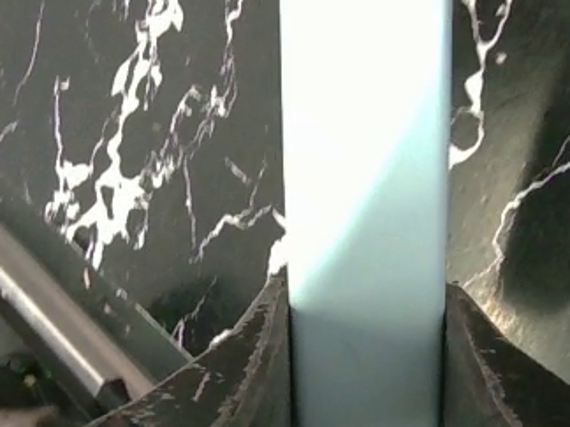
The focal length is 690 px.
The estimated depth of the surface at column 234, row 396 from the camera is 4 inches.
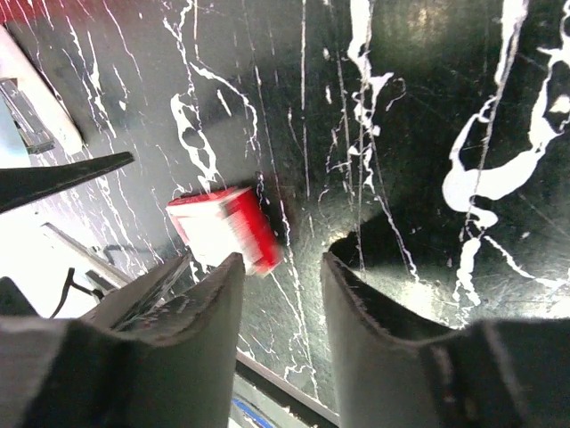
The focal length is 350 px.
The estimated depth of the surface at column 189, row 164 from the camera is 7 inches.
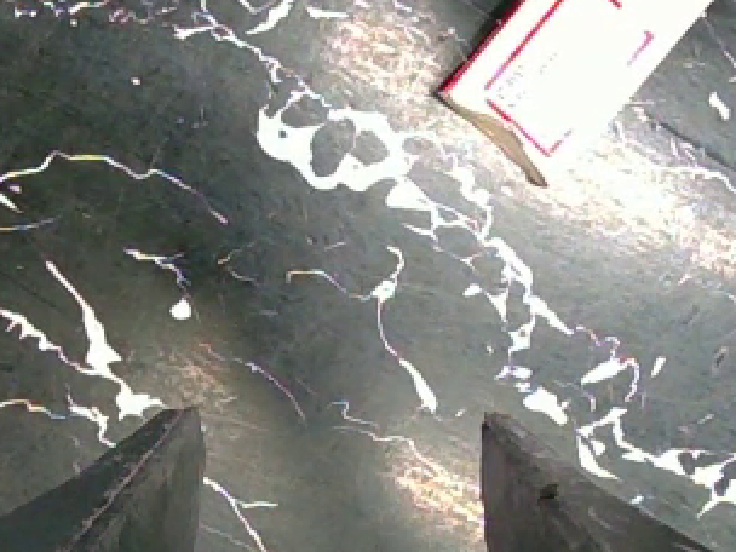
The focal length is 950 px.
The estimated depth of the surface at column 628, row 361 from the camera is 11 inches.
